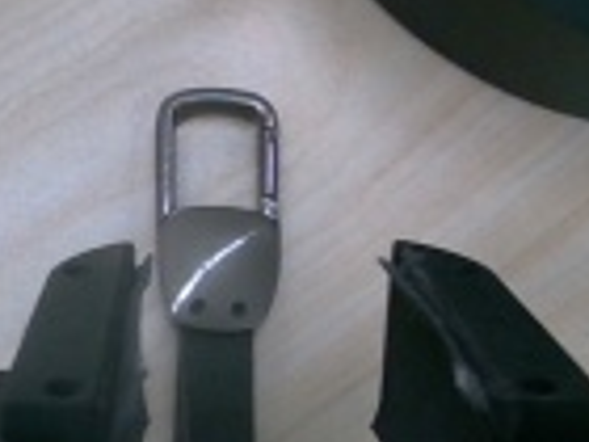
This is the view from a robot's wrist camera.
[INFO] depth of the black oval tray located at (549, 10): 14.7 centimetres
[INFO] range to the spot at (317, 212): 16.4 centimetres
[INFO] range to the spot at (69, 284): 9.4 centimetres
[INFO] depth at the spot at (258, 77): 16.6 centimetres
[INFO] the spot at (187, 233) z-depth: 15.0 centimetres
